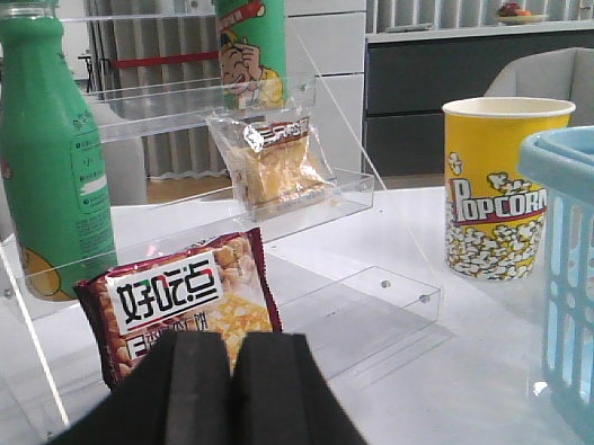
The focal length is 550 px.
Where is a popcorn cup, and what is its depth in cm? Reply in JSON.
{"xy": [498, 186], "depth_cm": 54.2}
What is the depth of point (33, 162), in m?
0.34
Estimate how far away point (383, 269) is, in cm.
63.2
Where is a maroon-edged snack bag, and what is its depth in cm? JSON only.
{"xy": [183, 297], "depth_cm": 36.8}
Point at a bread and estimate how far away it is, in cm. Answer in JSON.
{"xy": [273, 168], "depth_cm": 47.8}
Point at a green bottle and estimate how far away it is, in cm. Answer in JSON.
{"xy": [54, 169], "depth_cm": 34.8}
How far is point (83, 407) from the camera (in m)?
0.43
